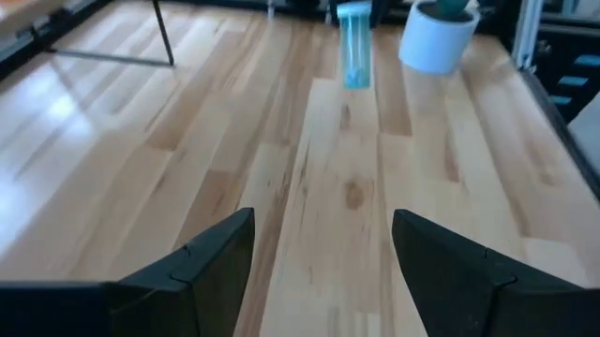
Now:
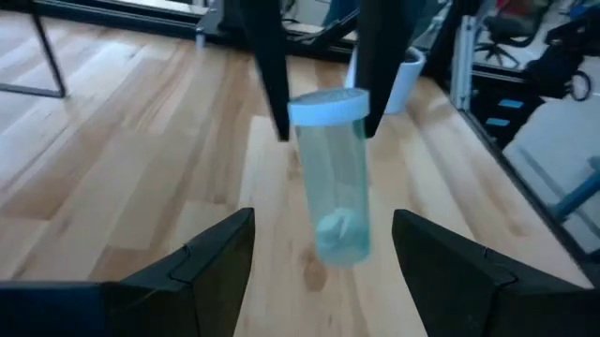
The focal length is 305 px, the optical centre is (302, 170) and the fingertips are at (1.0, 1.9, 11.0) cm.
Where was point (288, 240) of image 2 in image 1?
[335, 173]
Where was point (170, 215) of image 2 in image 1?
[249, 152]
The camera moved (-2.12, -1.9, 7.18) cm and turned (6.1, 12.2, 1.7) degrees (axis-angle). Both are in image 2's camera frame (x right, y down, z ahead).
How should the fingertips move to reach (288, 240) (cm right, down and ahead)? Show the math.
In image 1: (335, 173)
Lens distortion: small
Corrected for the turn = (335, 173) rotated by (-6.1, -12.2, -1.7) degrees = (270, 206)
Disparity in y = 206 - 240 = -34 px
Pixels from centre = 206 - 170 = 36 px
Depth = (focal length * move down - pixels from centre * move ahead) / disparity = (305 * (-1.9) - 36 * 7.18) / (-34) = (-579.5 - 258.48) / (-34) = -837.98 / (-34) = 24.6 cm
Right of the camera = (x - centre x) * depth / focal length = (288 - 302) * 24.6 / 305 = -1.1 cm
Down from the camera = (y - centre y) * depth / focal length = (240 - 170) * 24.6 / 305 = 5.6 cm
Offset = (right, down, depth) - fingertips = (-1.1, 5.6, 24.6) - (1.0, 1.9, 11.0) = (-2.1, 3.7, 13.6) cm
Between the fingers? no
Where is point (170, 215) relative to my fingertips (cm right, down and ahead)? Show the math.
In image 1: (249, 152)
Lens distortion: small
Corrected for the turn = (249, 152) rotated by (-6.1, -12.2, -1.7) degrees = (178, 187)
Disparity in y = 187 - 215 = -28 px
Pixels from centre = 187 - 170 = 17 px
Depth = (focal length * move down - pixels from centre * move ahead) / disparity = (305 * (-1.9) - 17 * 7.18) / (-28) = (-579.5 - 122.06) / (-28) = -701.56 / (-28) = 25.1 cm
Right of the camera = (x - centre x) * depth / focal length = (170 - 302) * 25.1 / 305 = -10.9 cm
Down from the camera = (y - centre y) * depth / focal length = (215 - 170) * 25.1 / 305 = 3.7 cm
Offset = (right, down, depth) - fingertips = (-10.9, 3.7, 25.1) - (1.0, 1.9, 11.0) = (-11.9, 1.8, 14.1) cm
Between the fingers? no
